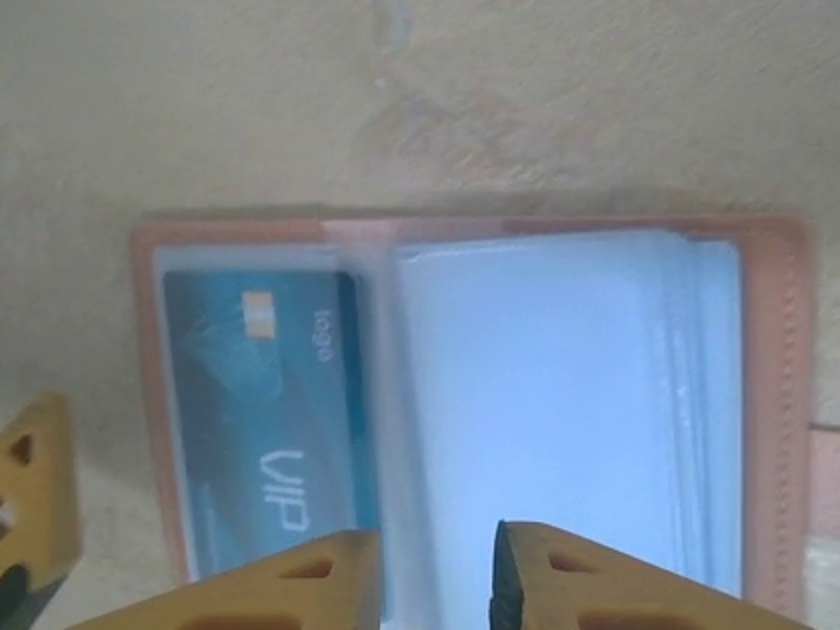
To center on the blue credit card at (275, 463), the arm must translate left.
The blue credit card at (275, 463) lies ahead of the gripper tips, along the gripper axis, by 83 mm.
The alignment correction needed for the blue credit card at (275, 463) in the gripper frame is 42 mm left and 55 mm down.
